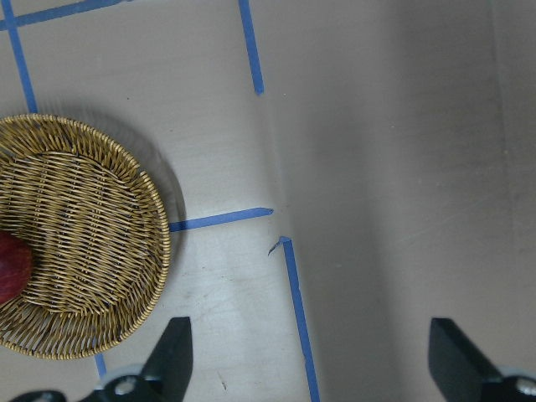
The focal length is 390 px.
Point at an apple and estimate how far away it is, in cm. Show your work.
Pixel: (15, 253)
Opposite edges: (15, 237), (15, 296)
Apparent size = 296 - 237 = 59 px
True size ~ 5.9 cm
Distance from the camera = focal length * true size / apparent size = 390 * 5.9 / 59 = 39.0 cm
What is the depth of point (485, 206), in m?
0.41
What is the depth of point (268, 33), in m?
0.39
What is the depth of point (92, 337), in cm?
41.3
